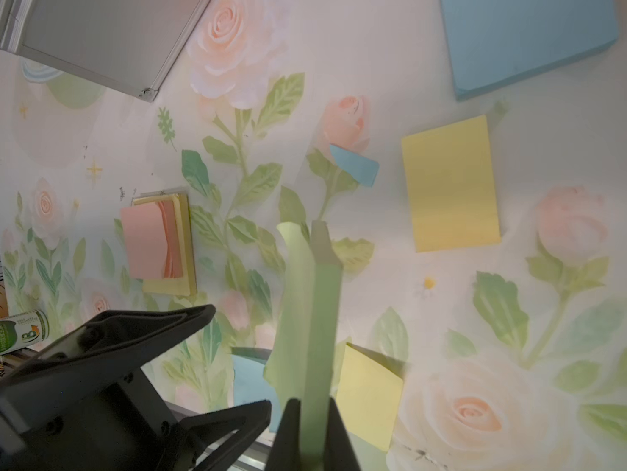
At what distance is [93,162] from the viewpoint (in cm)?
36.9

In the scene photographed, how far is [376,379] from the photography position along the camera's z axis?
238 millimetres

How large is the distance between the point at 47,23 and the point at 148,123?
0.379 ft

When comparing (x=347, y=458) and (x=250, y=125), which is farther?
(x=250, y=125)

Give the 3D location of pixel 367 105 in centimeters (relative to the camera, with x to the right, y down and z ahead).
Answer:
(4.2, -9.3, 22.4)

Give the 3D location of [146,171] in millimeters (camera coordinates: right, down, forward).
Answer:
(-195, -68, 330)

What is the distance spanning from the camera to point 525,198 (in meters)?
0.188

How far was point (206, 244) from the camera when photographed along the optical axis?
11.94 inches

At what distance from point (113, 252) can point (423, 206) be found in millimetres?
382

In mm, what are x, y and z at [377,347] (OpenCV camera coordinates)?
(53, 88, 236)

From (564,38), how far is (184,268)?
1.121 feet

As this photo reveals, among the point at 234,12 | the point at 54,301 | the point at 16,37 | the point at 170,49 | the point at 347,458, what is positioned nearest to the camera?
the point at 347,458

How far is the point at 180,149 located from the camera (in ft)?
1.004

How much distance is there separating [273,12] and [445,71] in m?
0.153

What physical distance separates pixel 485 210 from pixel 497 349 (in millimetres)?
93

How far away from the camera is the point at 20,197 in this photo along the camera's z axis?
0.458 m

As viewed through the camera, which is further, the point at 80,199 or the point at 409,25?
the point at 80,199

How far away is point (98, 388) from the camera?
0.118 meters

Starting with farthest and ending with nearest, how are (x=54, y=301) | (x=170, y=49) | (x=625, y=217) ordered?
(x=54, y=301), (x=170, y=49), (x=625, y=217)

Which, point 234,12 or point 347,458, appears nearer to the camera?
point 347,458

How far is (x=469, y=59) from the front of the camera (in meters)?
0.185

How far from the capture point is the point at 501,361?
0.658ft

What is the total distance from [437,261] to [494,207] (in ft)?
0.165
